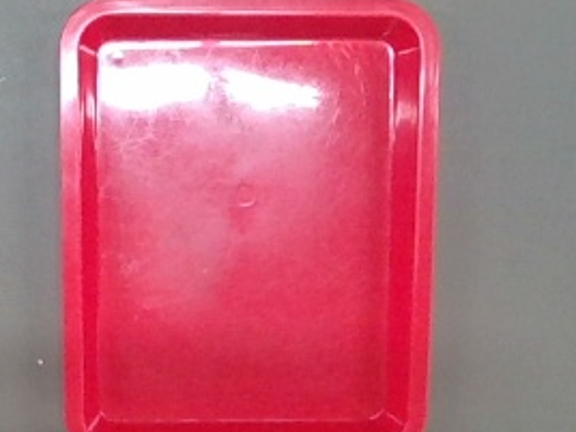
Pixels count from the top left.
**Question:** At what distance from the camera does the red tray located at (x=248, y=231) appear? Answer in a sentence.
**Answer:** The depth at the red tray located at (x=248, y=231) is 62.3 cm.

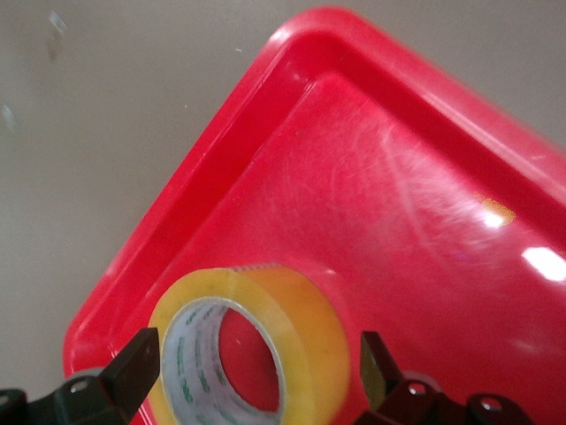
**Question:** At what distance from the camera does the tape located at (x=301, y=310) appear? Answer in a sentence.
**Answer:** The depth at the tape located at (x=301, y=310) is 18.0 cm.

